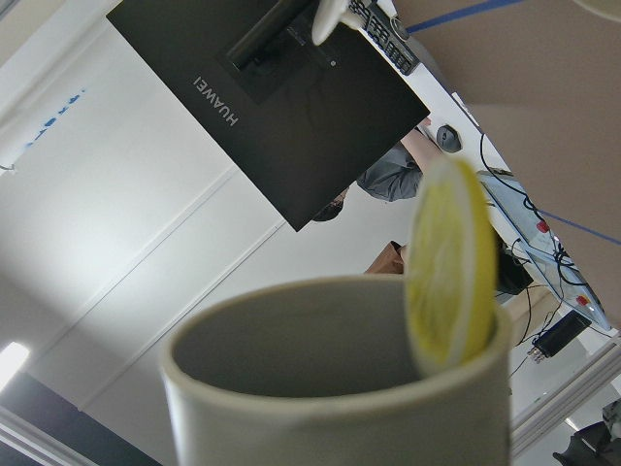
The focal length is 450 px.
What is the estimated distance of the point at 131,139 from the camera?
248.9cm

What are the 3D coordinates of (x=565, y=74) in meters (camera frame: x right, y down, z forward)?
(0.262, -0.162, 0.462)

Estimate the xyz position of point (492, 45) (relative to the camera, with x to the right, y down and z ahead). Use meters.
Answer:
(0.214, -0.221, 0.532)

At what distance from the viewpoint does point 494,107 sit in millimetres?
652

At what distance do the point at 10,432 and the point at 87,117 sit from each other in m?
2.064

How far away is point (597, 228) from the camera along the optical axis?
67.3 cm

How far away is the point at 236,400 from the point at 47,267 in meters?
2.949

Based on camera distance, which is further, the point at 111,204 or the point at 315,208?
the point at 111,204

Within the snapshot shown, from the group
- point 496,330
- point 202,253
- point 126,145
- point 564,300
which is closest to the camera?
point 496,330

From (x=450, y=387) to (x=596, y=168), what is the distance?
1.908 ft

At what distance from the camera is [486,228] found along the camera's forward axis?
120 millimetres

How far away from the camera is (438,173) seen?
14.1 cm

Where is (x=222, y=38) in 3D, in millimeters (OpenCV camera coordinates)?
(-157, -341, 793)

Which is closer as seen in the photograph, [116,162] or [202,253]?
[116,162]

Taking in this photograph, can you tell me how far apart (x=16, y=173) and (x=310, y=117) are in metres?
2.327

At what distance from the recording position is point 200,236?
8.755 ft

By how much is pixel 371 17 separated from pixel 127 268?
2.171m

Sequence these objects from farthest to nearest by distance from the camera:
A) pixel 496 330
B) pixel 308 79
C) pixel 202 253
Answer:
pixel 202 253 > pixel 308 79 > pixel 496 330

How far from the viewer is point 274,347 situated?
145mm

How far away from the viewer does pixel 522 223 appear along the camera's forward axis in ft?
3.938

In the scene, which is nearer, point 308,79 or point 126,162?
point 308,79

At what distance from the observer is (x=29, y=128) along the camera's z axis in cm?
224.5

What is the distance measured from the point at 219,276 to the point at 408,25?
226.6 centimetres
